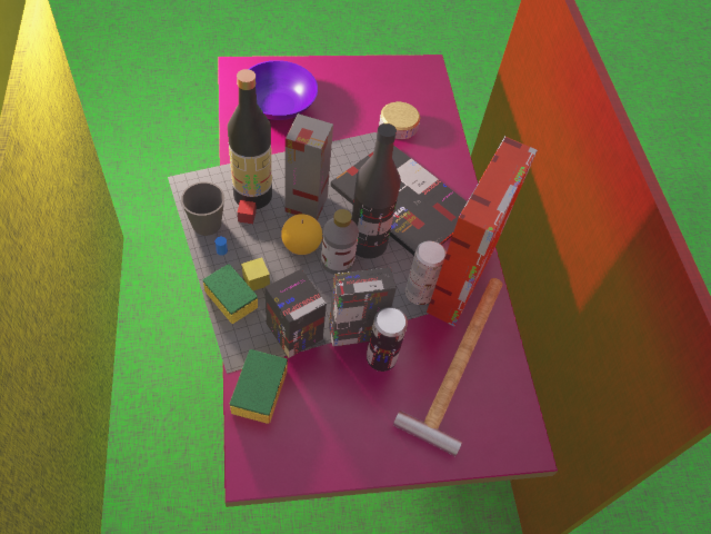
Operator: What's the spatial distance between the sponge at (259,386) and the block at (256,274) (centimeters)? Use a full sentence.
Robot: The vector from the sponge at (259,386) to the block at (256,274) has a length of 22 centimetres.
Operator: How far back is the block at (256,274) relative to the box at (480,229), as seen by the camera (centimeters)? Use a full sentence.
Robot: Relative to the camera, the block at (256,274) is deeper than the box at (480,229) by 21 centimetres.
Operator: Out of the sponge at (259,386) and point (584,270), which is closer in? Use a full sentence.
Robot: For the sponge at (259,386) versus point (584,270), closer to the camera is the sponge at (259,386).
